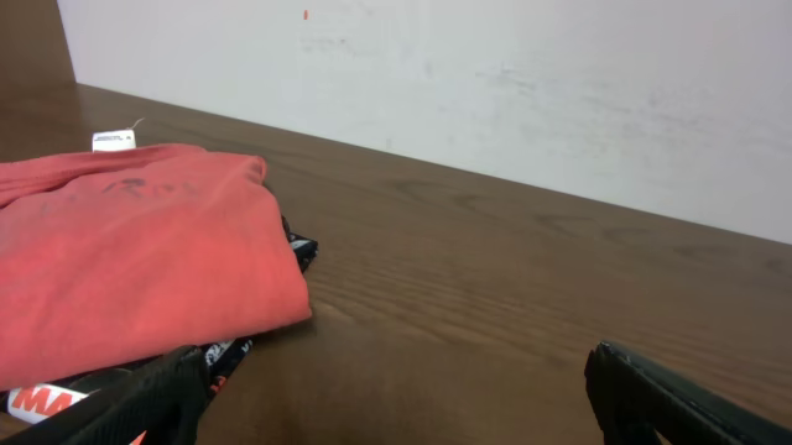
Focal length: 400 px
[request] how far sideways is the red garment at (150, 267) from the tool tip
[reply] About 14.3 centimeters left.
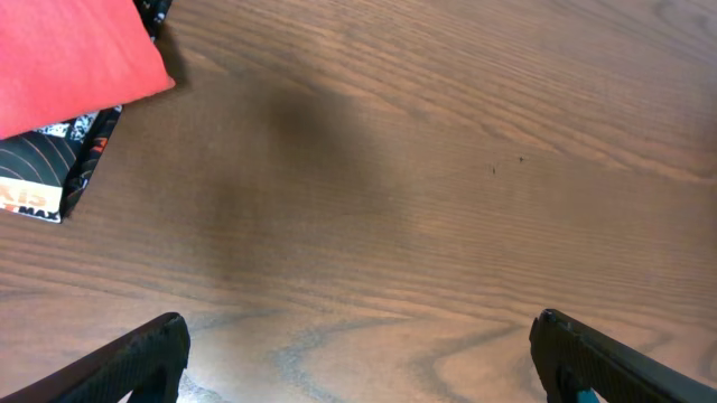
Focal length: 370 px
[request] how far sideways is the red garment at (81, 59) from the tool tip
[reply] About 16.0 centimeters left.
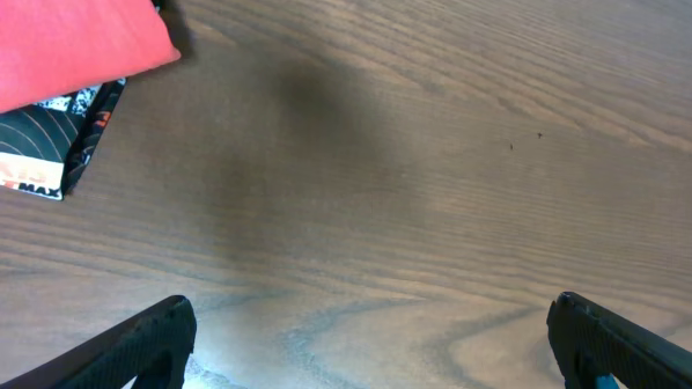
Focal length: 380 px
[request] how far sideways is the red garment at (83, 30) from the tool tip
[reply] About 15.9 centimeters left.
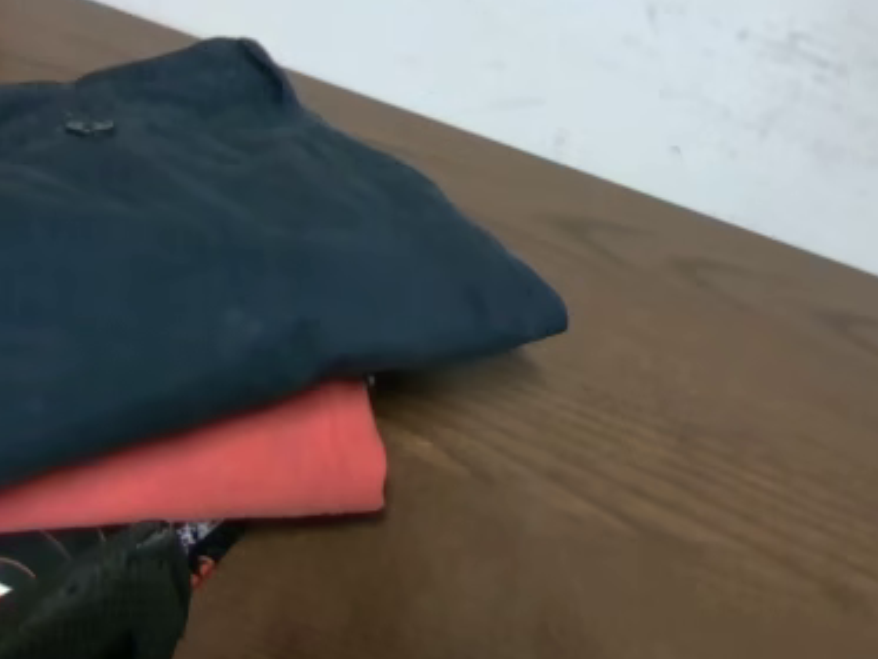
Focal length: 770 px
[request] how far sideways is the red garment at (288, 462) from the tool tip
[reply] About 8.4 centimeters left.
